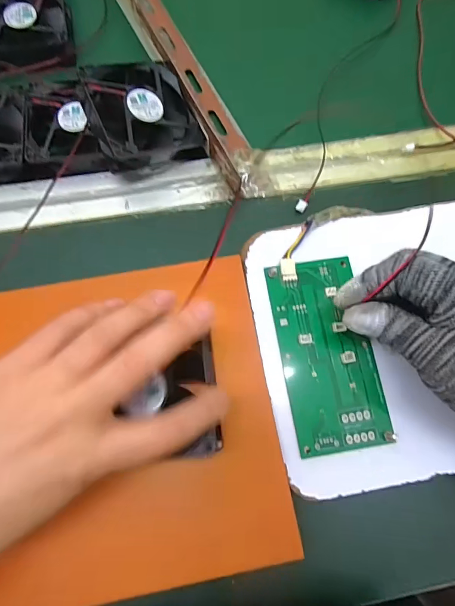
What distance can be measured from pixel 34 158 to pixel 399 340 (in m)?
0.302

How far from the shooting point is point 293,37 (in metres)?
0.518

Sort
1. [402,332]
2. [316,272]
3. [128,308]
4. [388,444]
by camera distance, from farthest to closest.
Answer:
[316,272]
[388,444]
[402,332]
[128,308]

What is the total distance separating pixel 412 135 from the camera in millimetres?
350

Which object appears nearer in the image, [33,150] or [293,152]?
[33,150]

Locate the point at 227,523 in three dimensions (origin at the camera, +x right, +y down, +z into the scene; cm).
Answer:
(0.0, 13.7, 23.9)

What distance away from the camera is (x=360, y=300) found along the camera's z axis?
0.770 ft

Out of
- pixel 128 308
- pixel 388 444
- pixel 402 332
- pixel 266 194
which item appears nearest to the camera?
pixel 128 308

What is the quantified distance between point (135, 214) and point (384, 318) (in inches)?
8.26

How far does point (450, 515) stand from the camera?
297 millimetres

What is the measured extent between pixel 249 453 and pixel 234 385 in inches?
1.76

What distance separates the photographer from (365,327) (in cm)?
23.5

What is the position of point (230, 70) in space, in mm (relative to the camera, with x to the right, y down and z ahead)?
(5, -328, 542)

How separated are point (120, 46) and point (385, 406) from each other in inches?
15.75

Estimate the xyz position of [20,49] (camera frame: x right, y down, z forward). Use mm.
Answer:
(-197, -241, 366)

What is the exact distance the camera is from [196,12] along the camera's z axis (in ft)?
1.703

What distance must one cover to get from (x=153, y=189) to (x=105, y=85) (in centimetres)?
8.4

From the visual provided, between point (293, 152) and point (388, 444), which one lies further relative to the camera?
point (293, 152)

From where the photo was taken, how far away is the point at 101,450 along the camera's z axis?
176 mm

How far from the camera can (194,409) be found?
0.199 metres

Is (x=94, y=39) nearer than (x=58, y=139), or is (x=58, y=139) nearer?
(x=58, y=139)

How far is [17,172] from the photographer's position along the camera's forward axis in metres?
0.310

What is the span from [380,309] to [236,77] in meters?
0.454
